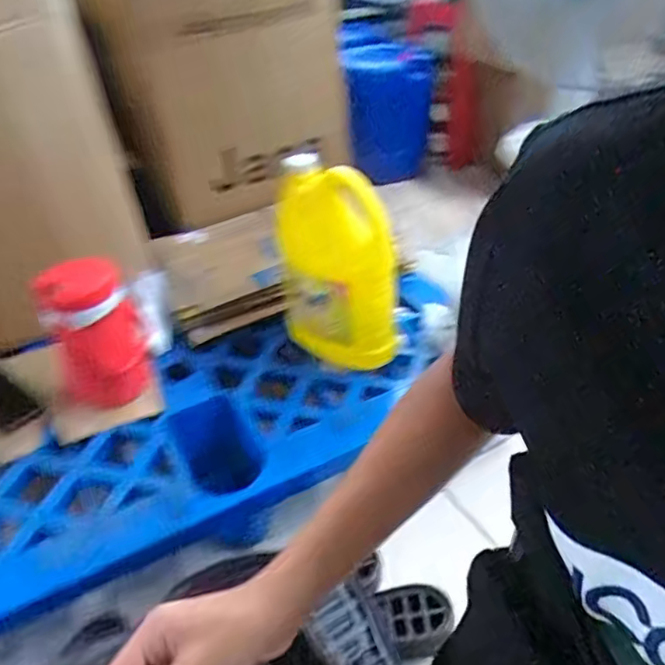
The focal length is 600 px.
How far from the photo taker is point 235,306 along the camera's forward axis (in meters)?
1.01

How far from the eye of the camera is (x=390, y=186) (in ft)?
5.45

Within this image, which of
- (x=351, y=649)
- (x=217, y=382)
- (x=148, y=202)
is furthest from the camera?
(x=148, y=202)

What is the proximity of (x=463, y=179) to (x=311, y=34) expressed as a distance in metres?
0.80

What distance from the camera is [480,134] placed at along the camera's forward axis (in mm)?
1776

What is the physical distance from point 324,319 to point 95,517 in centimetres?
41.1

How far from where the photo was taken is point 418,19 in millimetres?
1474

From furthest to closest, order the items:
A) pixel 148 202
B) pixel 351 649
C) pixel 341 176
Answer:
pixel 148 202, pixel 341 176, pixel 351 649

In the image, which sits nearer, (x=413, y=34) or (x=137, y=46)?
(x=137, y=46)

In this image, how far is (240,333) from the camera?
1.01 meters

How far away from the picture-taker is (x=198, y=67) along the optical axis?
1006 millimetres

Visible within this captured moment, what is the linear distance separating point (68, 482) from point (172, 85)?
678 millimetres

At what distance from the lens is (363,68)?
4.692 ft

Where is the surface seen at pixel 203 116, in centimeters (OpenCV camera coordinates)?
(-25.2, -42.4, 118.0)

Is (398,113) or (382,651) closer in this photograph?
(382,651)

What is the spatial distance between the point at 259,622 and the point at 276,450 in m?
0.42

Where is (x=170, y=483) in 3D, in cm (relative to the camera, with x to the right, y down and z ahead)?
(-21.5, 20.0, 79.6)

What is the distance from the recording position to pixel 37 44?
0.84 metres

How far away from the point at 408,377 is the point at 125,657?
0.59 meters

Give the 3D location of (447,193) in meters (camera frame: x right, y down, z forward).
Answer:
(0.341, -0.415, 1.790)

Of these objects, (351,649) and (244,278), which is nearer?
(351,649)

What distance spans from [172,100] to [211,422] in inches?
23.56

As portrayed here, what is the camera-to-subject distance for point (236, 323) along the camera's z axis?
1.02m
